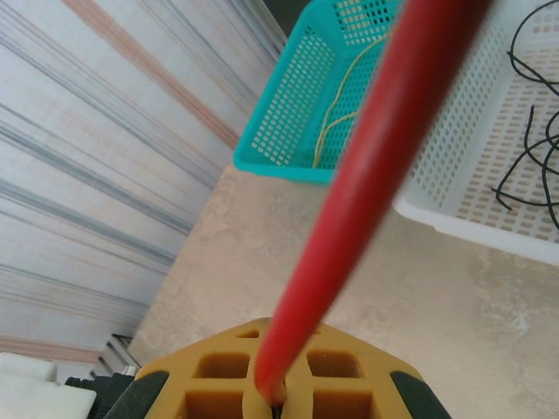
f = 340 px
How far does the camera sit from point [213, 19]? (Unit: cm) Approximately 68.7 cm
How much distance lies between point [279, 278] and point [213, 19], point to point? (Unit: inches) Approximately 20.8 in
